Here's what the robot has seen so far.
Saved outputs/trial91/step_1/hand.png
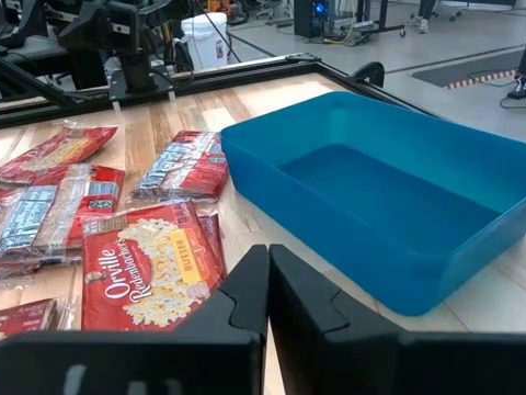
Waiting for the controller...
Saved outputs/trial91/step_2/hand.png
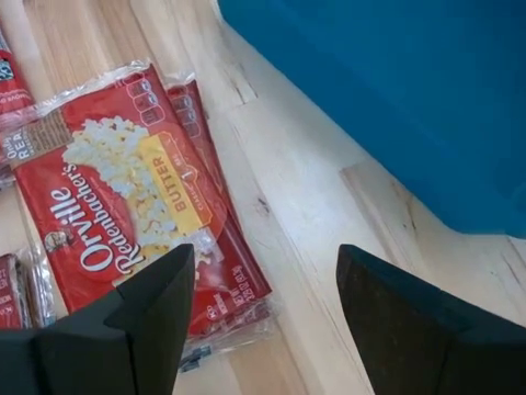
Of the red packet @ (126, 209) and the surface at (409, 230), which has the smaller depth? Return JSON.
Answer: {"estimate": "red packet @ (126, 209)"}
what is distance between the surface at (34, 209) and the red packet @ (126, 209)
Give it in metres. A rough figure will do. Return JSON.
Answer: {"estimate_m": 0.05}
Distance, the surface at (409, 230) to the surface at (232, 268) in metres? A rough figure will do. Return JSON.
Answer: {"estimate_m": 0.11}
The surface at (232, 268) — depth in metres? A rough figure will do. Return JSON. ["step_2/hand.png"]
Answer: {"estimate_m": 0.19}
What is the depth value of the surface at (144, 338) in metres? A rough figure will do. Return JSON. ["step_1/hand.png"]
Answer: {"estimate_m": 0.03}
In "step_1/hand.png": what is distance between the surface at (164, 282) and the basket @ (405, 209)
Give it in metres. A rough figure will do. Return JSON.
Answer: {"estimate_m": 0.24}
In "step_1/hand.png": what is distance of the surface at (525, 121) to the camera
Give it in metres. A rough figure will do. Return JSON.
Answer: {"estimate_m": 2.56}
